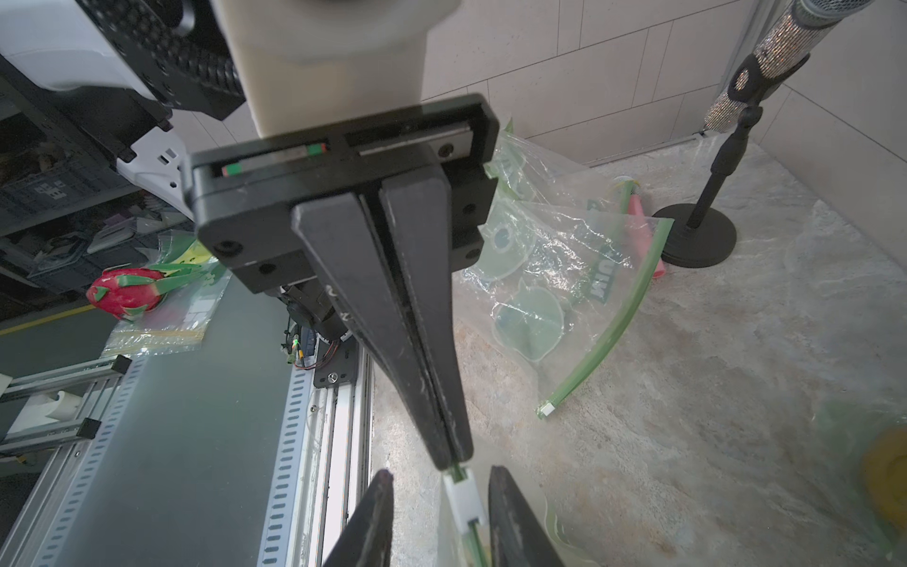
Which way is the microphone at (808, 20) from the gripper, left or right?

Right

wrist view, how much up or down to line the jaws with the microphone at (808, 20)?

Up: 163 mm

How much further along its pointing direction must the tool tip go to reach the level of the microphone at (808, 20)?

272 mm

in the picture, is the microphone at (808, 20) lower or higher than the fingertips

Higher

